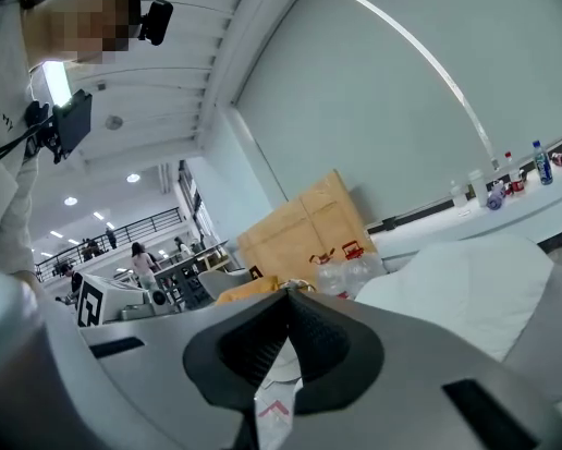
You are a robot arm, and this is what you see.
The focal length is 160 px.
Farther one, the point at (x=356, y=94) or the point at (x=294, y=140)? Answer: the point at (x=294, y=140)
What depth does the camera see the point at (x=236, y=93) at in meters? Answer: 1.88 m
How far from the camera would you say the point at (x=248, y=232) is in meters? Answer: 2.45 m
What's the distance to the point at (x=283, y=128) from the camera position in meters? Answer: 1.61 m
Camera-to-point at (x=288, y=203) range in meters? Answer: 1.60 m
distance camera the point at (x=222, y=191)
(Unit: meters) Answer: 2.82 m
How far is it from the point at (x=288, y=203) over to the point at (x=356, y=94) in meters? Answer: 1.14 m
